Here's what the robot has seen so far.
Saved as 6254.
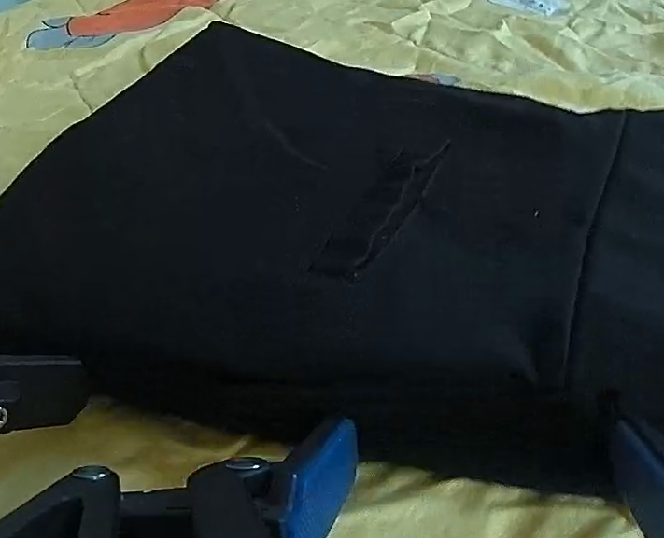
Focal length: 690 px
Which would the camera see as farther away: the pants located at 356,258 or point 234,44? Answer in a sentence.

In terms of distance to the camera, between the pants located at 356,258 and point 234,44 the larger belongs to point 234,44.

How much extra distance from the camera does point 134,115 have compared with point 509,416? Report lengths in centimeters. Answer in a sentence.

Measured from the camera, point 134,115 sits behind point 509,416 by 12.9 cm.

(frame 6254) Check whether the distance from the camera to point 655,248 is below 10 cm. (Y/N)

N

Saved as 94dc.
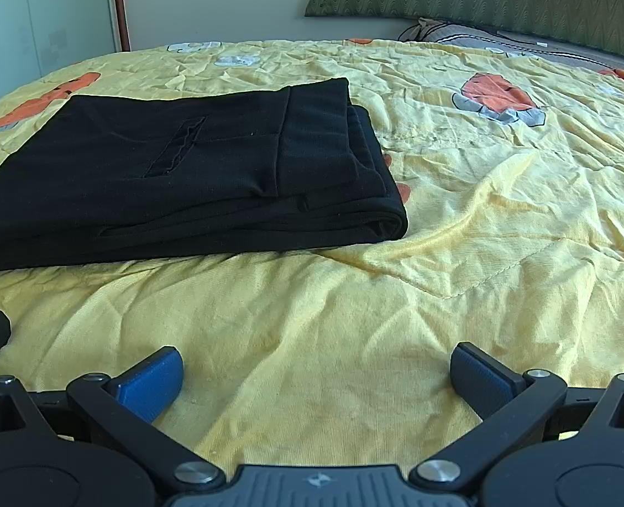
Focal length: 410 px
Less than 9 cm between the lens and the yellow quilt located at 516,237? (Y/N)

N

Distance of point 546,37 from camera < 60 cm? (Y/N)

N

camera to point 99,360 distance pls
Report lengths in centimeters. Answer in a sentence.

Point 99,360 is at a depth of 14.6 cm.

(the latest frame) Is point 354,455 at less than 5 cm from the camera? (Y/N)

N

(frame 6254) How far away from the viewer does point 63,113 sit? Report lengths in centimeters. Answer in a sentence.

From the look of it, point 63,113 is 36.5 cm from the camera.

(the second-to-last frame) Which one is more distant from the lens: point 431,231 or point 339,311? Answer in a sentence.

Comparing point 431,231 with point 339,311, the object at greater depth is point 431,231.

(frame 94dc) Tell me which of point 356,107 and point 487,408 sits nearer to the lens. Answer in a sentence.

Of point 356,107 and point 487,408, the one in front from the camera's view is point 487,408.

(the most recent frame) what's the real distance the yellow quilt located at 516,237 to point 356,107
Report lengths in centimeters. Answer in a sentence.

A string stretched from the yellow quilt located at 516,237 to point 356,107 would measure 17.2 cm.

